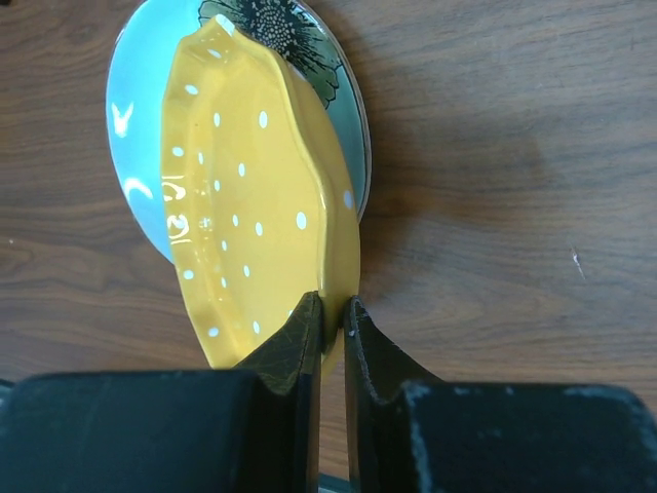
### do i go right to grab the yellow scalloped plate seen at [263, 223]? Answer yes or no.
no

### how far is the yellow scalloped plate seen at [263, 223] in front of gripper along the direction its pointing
Approximately 5.7 centimeters.

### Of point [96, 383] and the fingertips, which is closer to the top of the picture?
The fingertips.

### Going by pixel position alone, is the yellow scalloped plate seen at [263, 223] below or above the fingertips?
Above.

